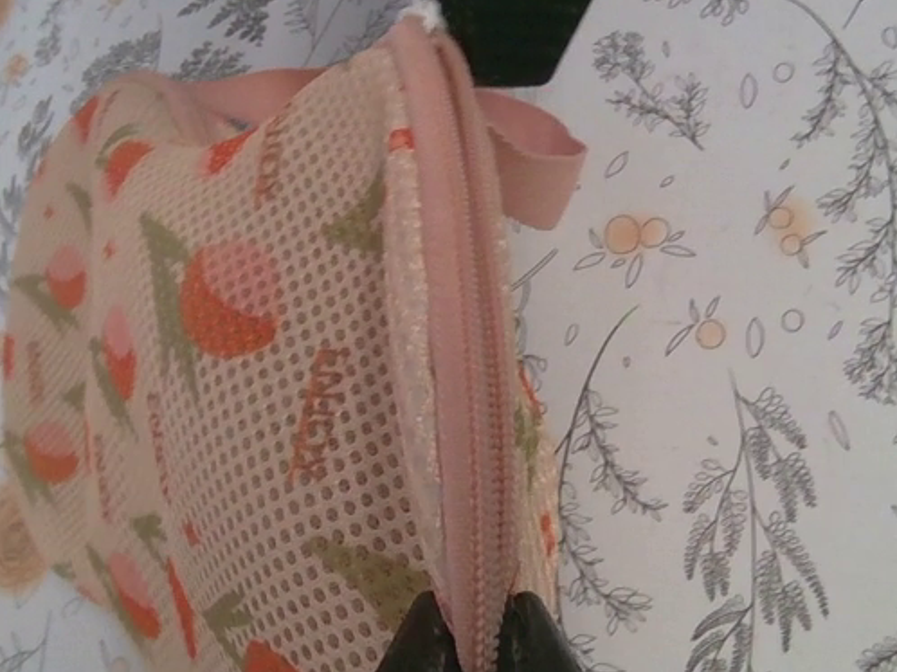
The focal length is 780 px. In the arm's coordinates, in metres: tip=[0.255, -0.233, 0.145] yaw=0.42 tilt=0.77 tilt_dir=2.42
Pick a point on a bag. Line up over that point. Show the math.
Bag: at (278, 453)
Where the gripper would land: (665, 586)
Offset right in the image ≈ -0.047 m
Offset up in the image ≈ 0.027 m
Image right, in the arm's axes = (cos(yaw), sin(yaw)) = (cos(0.42), sin(0.42)) = (0.913, 0.408)
Image up, in the arm's axes = (-sin(yaw), cos(yaw)) = (-0.408, 0.913)
Move = offset right × image right + offset up × image up = -0.047 × (0.913, 0.408) + 0.027 × (-0.408, 0.913) = (-0.054, 0.005) m
Goal = tip + move = (0.255, -0.233) + (-0.054, 0.005) = (0.201, -0.228) m
Length of the move = √((-0.054)² + 0.005²) = 0.054 m
Already lined up (within 0.02 m)? 0.054 ≥ 0.02, so no
